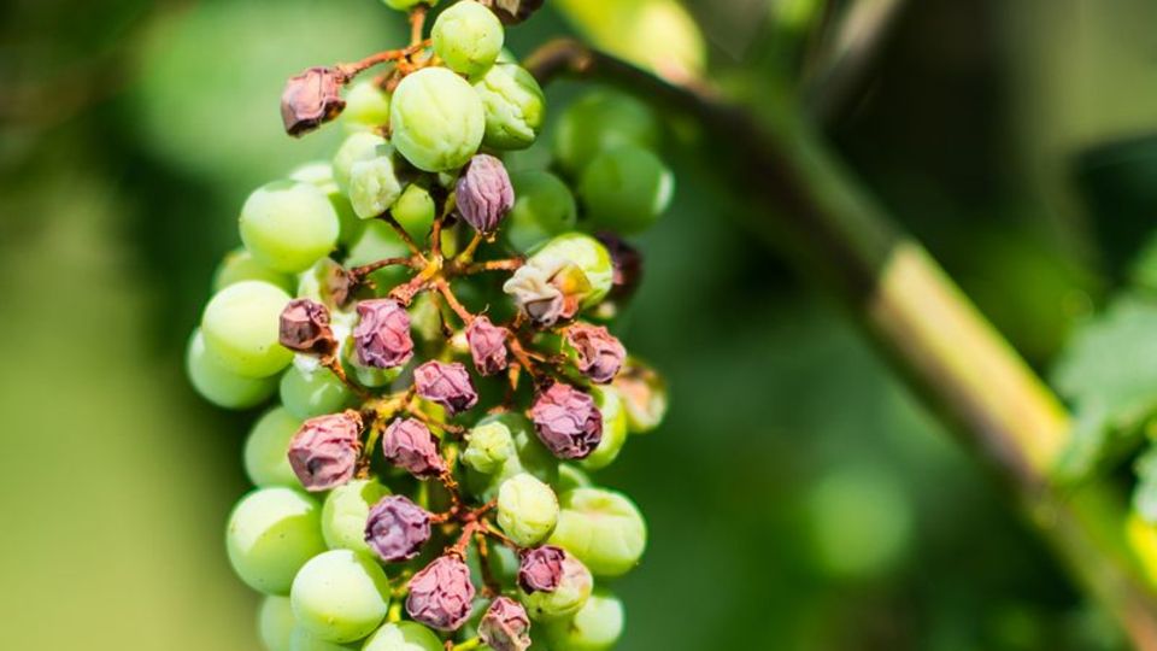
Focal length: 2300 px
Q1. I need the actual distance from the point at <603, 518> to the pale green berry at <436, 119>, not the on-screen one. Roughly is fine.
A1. 6cm

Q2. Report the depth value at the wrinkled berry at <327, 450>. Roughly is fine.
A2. 28cm

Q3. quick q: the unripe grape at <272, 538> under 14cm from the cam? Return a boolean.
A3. false

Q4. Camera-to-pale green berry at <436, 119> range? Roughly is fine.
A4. 28cm

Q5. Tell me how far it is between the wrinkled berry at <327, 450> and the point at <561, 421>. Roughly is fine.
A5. 3cm

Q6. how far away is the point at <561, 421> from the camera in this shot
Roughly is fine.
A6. 28cm

